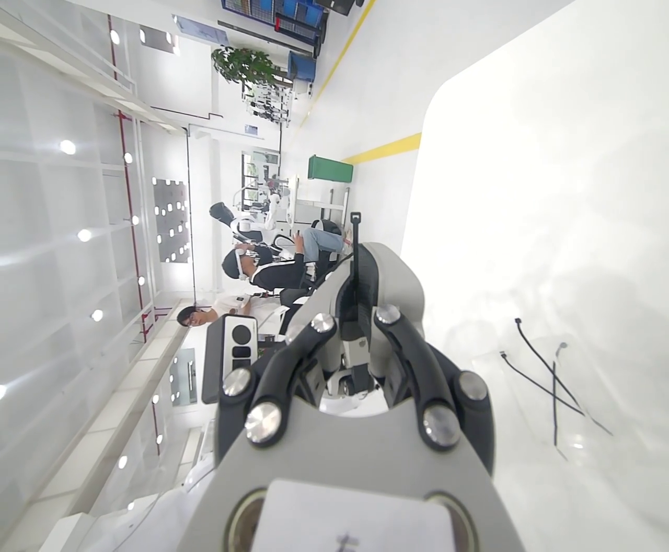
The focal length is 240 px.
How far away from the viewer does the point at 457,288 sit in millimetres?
342

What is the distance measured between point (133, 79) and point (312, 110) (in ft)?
13.95

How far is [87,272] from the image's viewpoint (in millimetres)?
4425

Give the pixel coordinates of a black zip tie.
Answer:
(356, 230)

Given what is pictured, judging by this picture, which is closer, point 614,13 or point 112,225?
point 614,13

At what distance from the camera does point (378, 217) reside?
2.03 m

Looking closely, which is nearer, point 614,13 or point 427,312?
point 614,13

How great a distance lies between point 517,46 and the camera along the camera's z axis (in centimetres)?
27.7

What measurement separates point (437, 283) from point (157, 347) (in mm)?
7526

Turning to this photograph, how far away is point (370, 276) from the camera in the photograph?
11.1 cm

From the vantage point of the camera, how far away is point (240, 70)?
4.49 meters

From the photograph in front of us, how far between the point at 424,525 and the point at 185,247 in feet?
25.04

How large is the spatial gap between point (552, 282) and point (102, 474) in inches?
258.70

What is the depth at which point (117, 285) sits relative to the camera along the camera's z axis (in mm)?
5099

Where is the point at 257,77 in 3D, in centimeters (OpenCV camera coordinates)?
(-194.9, -362.6, 466.5)

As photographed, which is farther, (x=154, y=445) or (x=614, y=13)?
(x=154, y=445)

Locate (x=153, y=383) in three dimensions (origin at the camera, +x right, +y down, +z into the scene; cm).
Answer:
(-437.6, 272.7, 506.7)

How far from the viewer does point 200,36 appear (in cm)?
408.6
